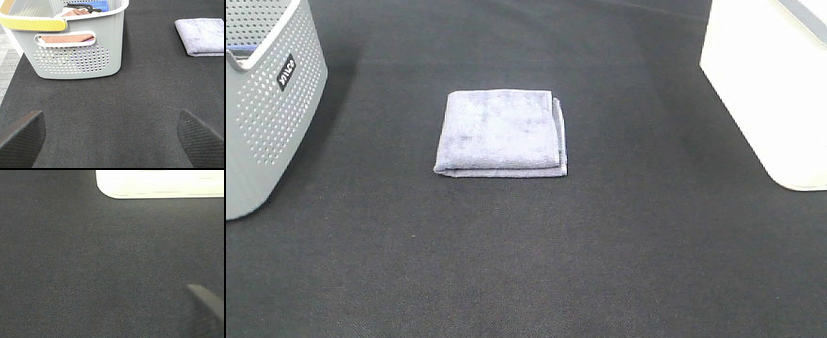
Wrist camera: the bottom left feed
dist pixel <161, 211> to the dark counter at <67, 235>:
12.0cm
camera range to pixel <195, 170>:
48.4cm
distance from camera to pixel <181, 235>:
48.6cm
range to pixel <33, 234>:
48.0cm
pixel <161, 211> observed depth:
50.9cm
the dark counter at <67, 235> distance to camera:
48.1cm
